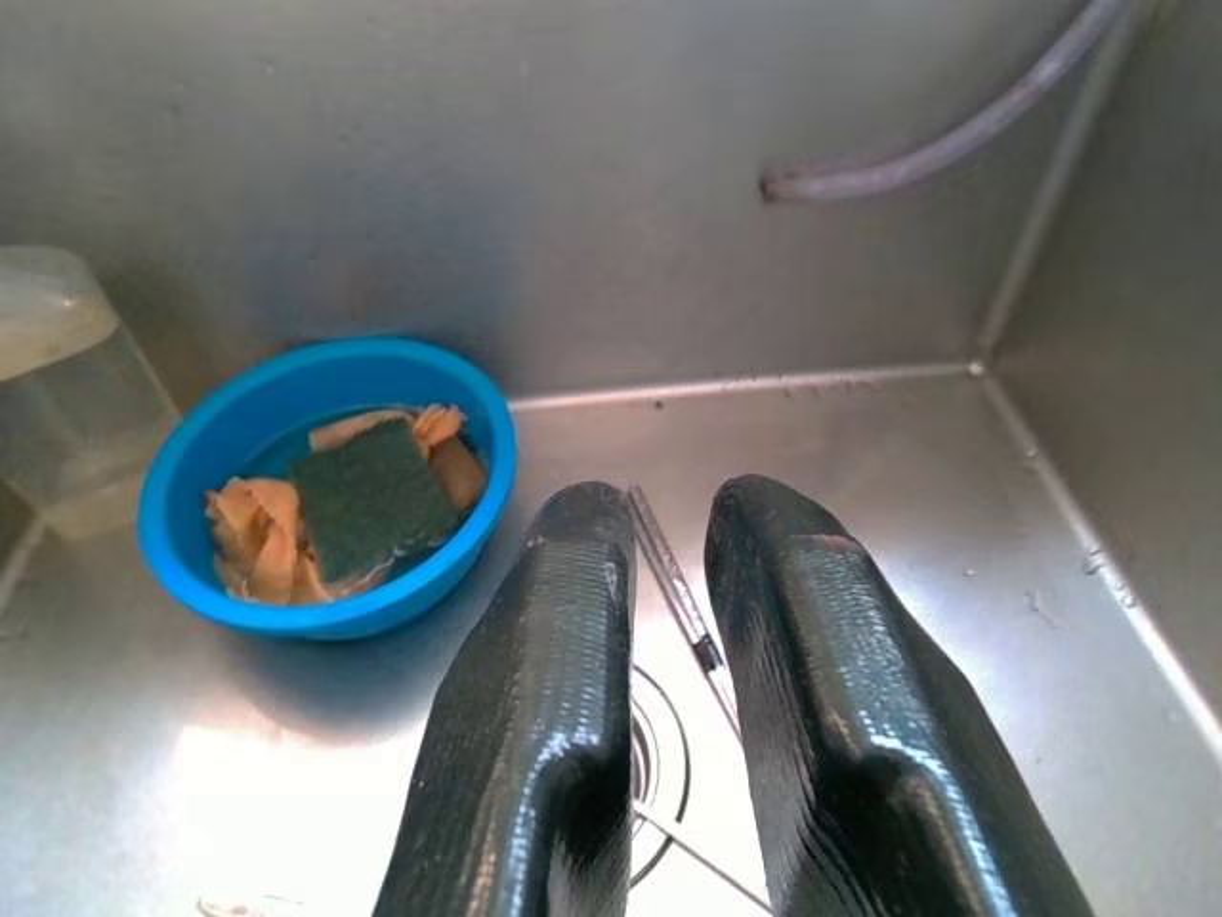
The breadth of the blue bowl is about 16.3 cm.
